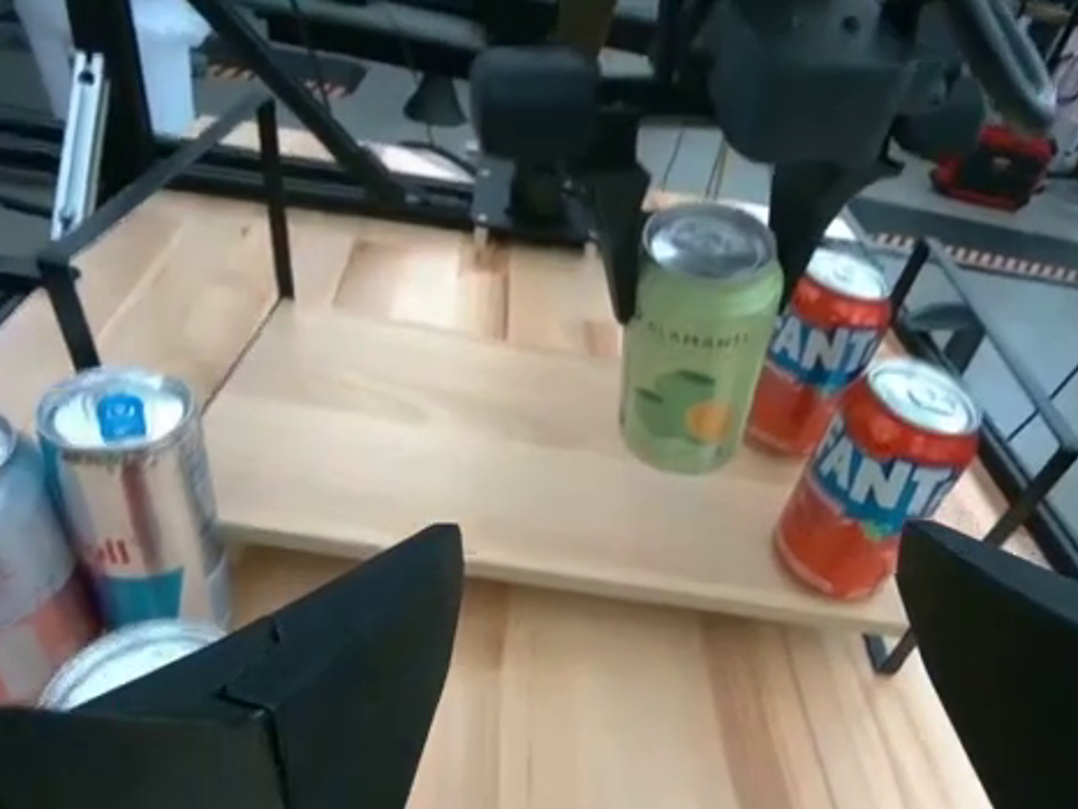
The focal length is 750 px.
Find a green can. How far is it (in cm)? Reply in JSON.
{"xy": [699, 331], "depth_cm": 30.6}
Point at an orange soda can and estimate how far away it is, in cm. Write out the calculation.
Location: (838, 315)
Edges: (762, 450), (867, 262)
Span in the image = sqrt((867 - 762)^2 + (450 - 262)^2) = 215 px
True span: about 12.9 cm
Depth = focal length * true span / span in the image = 750 * 12.9 / 215 = 45.0 cm
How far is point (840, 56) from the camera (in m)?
0.207
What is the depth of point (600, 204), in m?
0.275
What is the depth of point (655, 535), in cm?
41.0
